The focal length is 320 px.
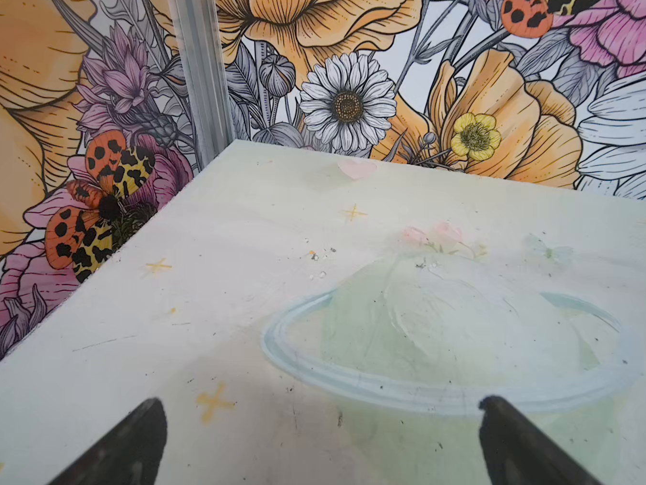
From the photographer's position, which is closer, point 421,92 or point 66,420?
point 66,420

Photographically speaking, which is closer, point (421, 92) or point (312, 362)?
point (312, 362)

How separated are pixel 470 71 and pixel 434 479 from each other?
375mm

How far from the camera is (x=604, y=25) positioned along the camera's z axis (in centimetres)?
31.4

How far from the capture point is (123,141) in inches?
13.45

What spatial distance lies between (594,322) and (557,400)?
0.084 m

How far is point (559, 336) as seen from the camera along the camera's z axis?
244mm

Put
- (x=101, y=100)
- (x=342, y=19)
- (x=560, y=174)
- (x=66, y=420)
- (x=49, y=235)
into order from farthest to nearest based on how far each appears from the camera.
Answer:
(x=560, y=174)
(x=342, y=19)
(x=101, y=100)
(x=49, y=235)
(x=66, y=420)

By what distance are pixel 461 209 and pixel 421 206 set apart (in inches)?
1.73

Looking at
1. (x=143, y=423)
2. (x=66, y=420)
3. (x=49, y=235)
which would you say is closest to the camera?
(x=143, y=423)

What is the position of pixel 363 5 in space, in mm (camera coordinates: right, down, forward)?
(46, -248, 357)

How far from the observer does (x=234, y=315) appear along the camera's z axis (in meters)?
0.254

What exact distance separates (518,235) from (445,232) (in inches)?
2.96

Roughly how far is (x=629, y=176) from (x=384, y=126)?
30.1 cm

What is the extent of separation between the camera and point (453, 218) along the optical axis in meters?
0.349

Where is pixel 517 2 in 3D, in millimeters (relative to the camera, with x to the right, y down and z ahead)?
(197, -228, 321)

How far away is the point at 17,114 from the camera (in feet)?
0.800

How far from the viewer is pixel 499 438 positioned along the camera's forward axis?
9.4 cm

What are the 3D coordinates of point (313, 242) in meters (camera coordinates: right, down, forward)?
(-0.010, 0.000, 0.317)

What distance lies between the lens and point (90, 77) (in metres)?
0.293

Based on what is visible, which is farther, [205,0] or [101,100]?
[205,0]

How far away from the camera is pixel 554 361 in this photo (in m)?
0.229

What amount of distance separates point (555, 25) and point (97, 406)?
1.631 feet
